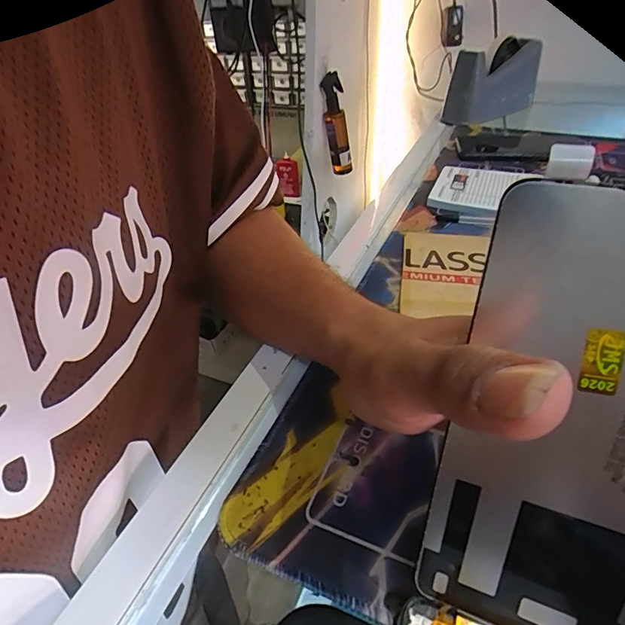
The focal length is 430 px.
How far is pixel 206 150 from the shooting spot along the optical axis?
23.9 cm

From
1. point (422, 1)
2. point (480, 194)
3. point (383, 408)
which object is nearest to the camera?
point (383, 408)

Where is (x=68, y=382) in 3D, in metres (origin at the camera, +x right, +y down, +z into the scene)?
(-0.097, 0.028, 0.171)

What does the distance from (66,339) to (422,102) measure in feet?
3.028

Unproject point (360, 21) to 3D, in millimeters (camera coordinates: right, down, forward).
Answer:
(84, -511, 752)

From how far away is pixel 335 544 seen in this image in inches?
7.80

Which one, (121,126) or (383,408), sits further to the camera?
(121,126)

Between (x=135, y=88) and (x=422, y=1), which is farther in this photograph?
(x=422, y=1)

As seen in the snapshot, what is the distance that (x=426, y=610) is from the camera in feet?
0.555

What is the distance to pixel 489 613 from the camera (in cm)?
16.0

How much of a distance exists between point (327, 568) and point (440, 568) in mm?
53

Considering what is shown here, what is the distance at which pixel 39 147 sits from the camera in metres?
0.150

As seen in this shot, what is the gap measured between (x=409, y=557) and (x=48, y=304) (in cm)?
18.3

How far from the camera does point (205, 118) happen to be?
9.04 inches

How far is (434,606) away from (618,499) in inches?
3.25

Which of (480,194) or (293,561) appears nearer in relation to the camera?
(293,561)

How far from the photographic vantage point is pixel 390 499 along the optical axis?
8.38 inches

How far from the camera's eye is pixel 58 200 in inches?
6.12

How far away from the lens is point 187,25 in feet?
0.689

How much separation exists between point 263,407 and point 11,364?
5.64 inches

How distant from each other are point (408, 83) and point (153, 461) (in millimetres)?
896

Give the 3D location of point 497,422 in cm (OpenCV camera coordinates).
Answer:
(4.1, 2.4, 9.5)

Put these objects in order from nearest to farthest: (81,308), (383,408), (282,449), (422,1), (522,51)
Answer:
1. (383,408)
2. (81,308)
3. (282,449)
4. (522,51)
5. (422,1)
